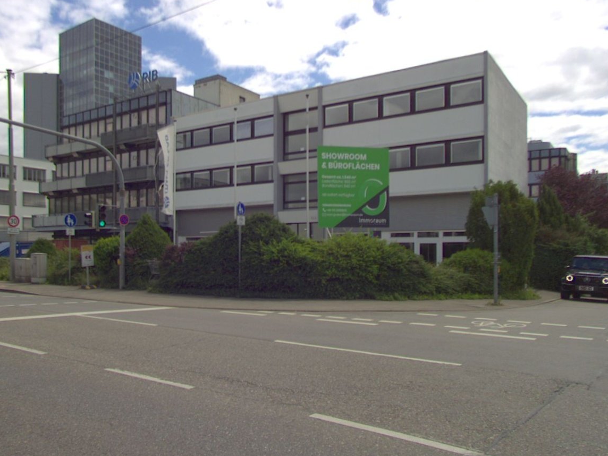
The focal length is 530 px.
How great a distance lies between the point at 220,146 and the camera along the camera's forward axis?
43573 mm

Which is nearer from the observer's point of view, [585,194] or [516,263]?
[516,263]

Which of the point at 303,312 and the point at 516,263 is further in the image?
the point at 516,263

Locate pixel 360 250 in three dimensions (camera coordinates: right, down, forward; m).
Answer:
(1.80, 0.72, 17.79)

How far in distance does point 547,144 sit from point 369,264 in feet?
247

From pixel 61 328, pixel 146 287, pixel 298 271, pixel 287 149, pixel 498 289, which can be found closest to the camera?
pixel 61 328

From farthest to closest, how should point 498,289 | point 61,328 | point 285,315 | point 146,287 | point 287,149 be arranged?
point 287,149 > point 498,289 > point 146,287 > point 285,315 > point 61,328

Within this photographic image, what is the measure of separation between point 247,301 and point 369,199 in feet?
22.7

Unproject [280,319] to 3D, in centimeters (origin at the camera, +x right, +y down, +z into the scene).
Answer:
(-61, 224, 1329)

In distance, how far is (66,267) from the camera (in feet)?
75.7

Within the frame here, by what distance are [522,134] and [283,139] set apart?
18547 mm

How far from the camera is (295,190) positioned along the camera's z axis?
141ft

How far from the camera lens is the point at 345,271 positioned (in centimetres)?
1709

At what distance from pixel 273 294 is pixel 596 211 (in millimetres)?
29354

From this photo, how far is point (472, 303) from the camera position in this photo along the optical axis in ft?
62.3

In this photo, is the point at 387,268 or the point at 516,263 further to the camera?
the point at 516,263

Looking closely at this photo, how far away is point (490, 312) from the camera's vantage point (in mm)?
16188

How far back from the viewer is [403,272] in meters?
17.7

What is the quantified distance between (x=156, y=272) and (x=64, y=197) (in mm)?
39749

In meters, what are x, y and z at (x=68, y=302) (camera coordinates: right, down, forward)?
(-8.38, 2.56, 17.87)

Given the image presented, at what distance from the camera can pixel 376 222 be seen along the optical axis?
21243 millimetres

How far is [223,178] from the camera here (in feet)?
160

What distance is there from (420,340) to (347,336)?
1292 millimetres
